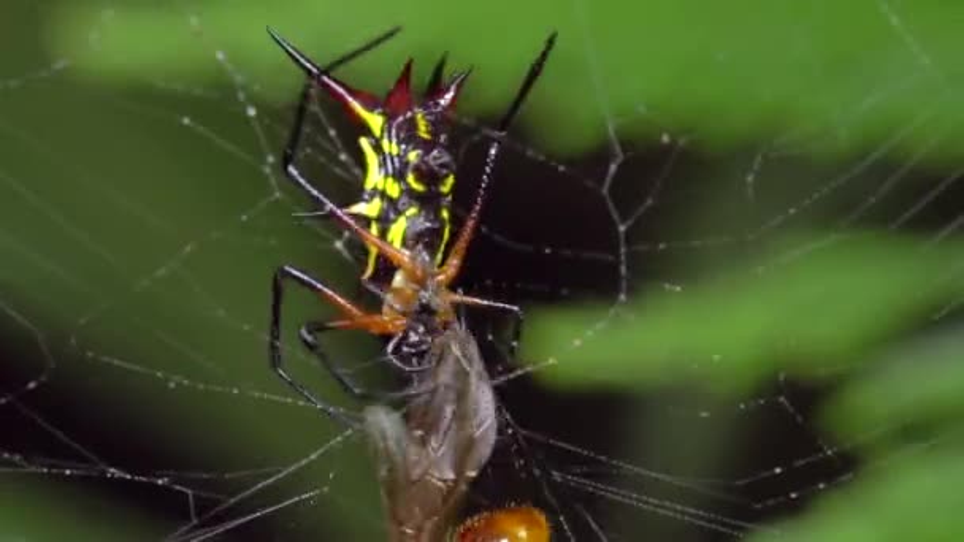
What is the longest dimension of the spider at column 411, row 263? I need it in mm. Roughly 13 mm.
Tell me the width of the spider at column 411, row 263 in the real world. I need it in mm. Roughly 8 mm.
